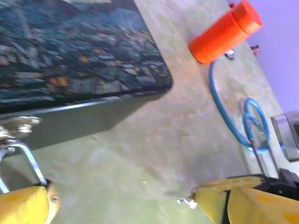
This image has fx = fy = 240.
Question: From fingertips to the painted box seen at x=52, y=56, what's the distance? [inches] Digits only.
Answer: 3.2

